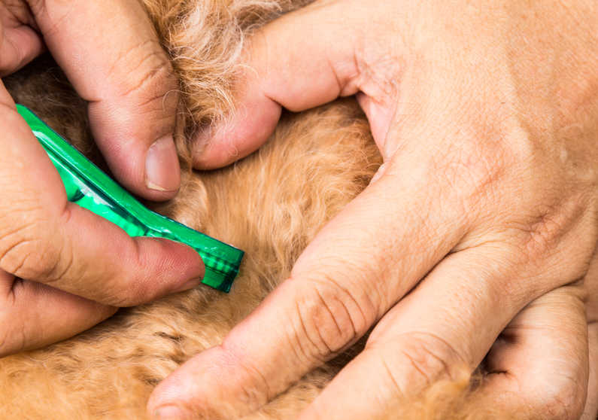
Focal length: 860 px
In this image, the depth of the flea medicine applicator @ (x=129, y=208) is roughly 18.5 centimetres.
